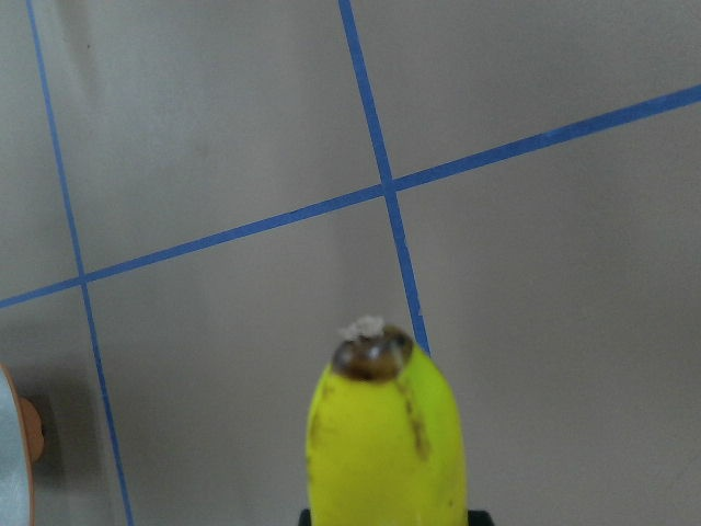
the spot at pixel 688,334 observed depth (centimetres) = 31.9
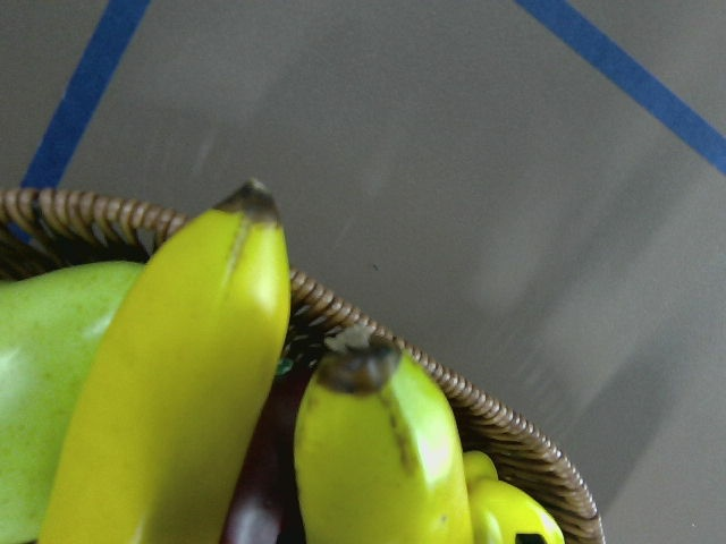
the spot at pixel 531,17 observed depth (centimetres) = 17.7
